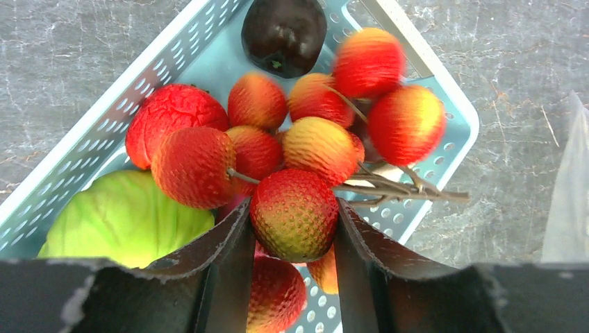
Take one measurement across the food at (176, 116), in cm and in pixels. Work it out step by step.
Actual size ≈ 6.1 cm
Opposite edges: (125, 142), (214, 98)
Size in the image = √((214 - 125)² + (142 - 98)²) = 99 px
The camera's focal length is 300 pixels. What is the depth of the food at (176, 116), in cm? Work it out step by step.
Depth = focal length × actual size / size in the image = 300 × 6.1 / 99 = 18.5 cm
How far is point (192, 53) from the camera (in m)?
0.214
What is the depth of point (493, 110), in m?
0.356
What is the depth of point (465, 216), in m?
0.360
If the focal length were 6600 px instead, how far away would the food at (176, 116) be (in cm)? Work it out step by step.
Depth = focal length × actual size / size in the image = 6600 × 6.1 / 99 = 406.7 cm
